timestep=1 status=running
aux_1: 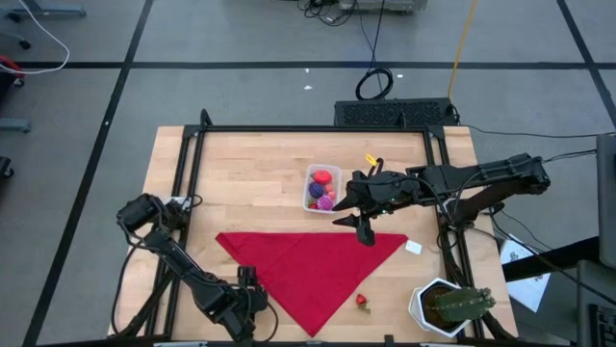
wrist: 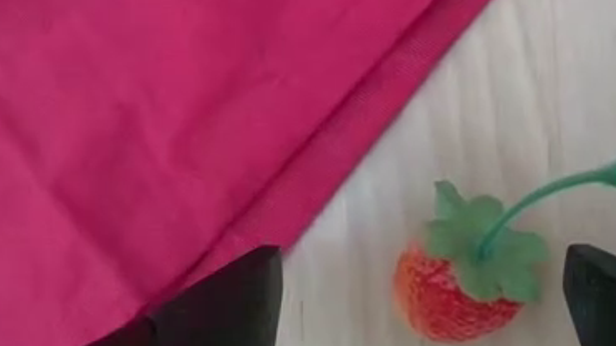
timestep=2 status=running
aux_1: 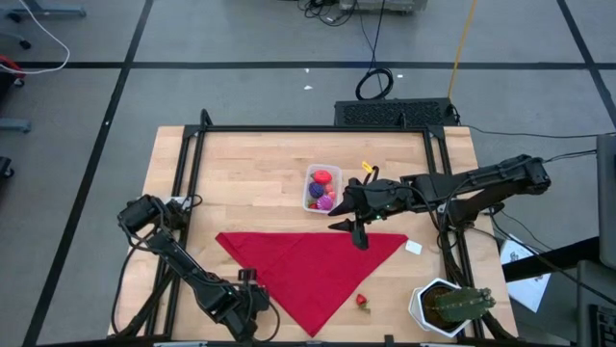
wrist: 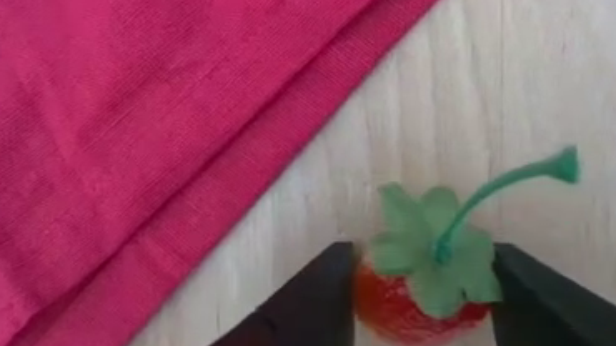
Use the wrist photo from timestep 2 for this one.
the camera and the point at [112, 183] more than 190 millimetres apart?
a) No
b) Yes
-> a)
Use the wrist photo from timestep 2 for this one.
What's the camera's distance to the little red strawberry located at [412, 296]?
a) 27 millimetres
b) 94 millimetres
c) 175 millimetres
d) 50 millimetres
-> b)
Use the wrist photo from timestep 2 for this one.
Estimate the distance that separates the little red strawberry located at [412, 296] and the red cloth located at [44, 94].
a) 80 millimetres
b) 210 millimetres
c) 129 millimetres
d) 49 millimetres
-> a)
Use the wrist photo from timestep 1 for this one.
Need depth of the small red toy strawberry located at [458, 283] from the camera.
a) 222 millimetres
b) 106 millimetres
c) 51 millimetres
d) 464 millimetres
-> b)
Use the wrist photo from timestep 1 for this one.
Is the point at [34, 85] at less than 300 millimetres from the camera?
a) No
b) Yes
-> b)
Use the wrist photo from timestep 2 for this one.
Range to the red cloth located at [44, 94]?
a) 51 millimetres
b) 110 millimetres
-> b)
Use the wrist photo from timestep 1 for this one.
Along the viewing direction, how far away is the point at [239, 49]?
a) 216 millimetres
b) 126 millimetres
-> b)
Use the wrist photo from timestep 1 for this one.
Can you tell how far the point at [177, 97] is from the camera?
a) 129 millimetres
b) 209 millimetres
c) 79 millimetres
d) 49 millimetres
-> a)
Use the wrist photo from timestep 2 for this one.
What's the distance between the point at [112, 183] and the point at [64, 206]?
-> 11 millimetres.
